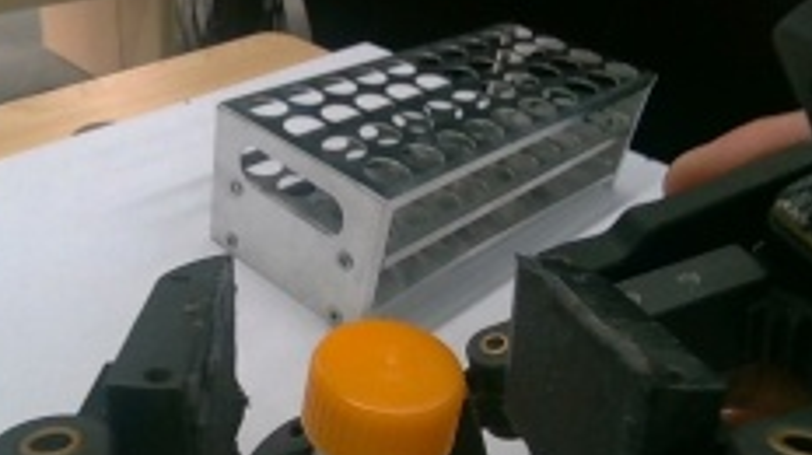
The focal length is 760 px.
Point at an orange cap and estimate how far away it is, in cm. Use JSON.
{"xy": [383, 404], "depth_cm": 9.6}
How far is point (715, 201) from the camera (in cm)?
13.9
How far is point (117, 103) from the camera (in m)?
0.543
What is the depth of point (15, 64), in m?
2.175
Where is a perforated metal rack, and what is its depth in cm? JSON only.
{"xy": [397, 159], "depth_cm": 31.7}
